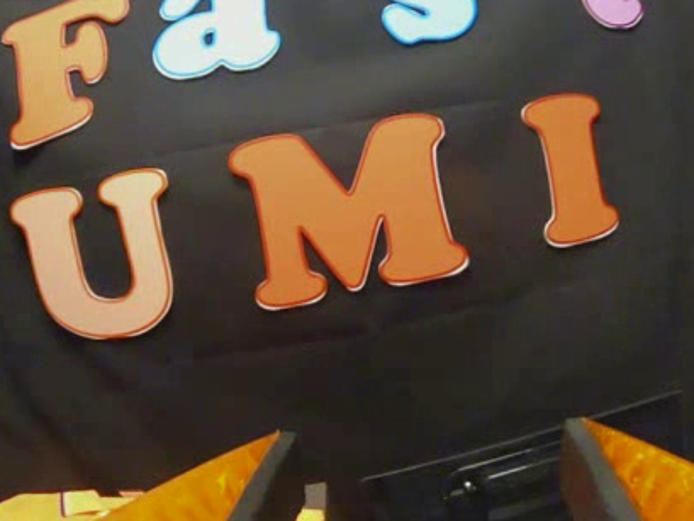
does the point at (375,5) sit further than 200 cm away from the lens
Write 1 for yes and 0 for no.
=> 0
does the point at (447,168) sit further than 200 cm away from the lens
Write 1 for yes and 0 for no.
=> 0
does the point at (185,274) sit further than 50 cm away from the lens
Write 1 for yes and 0 for no.
=> 1
does the point at (21,460) sit further than 40 cm away from the lens
Write 1 for yes and 0 for no.
=> 1
